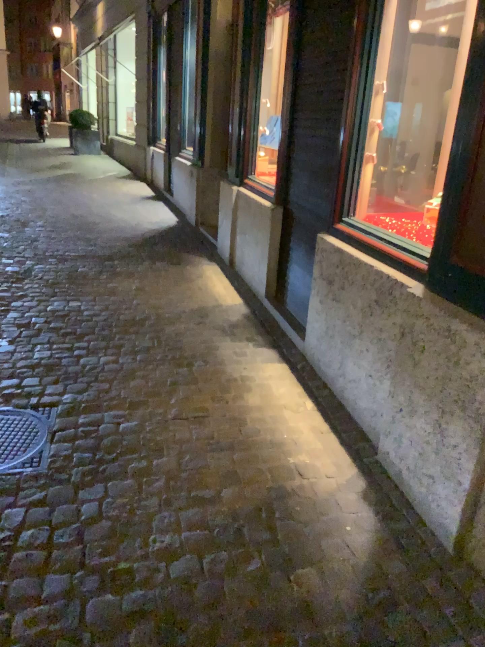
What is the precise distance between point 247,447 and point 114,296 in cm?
212

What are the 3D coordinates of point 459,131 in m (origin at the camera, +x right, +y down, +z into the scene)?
(0.74, -0.63, 1.82)

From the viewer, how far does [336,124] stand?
2.97 meters

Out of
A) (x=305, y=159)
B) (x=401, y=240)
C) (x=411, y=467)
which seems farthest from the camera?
(x=305, y=159)

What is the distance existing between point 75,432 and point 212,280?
2411mm

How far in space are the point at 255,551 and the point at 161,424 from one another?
0.85 meters

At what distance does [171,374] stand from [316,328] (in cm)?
86

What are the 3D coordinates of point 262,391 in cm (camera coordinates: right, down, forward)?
(11, 40, 283)

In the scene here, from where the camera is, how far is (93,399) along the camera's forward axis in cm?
265

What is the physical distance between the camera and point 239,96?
4.68 m

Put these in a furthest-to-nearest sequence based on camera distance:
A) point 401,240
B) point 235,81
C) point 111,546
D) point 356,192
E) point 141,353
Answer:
1. point 235,81
2. point 141,353
3. point 356,192
4. point 401,240
5. point 111,546

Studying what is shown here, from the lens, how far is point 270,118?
14.4ft

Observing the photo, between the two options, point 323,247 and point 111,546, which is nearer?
point 111,546

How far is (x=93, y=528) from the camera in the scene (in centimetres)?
185

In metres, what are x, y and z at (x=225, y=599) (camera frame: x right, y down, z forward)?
(-0.05, 0.85, 1.61)

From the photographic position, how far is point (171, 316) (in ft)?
12.3

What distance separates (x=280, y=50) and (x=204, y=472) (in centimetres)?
298

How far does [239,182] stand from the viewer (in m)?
4.82

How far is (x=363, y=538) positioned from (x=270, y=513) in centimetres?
34

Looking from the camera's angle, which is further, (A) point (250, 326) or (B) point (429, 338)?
(A) point (250, 326)

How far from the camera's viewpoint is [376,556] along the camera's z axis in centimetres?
179

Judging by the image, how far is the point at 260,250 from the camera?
4.22 metres
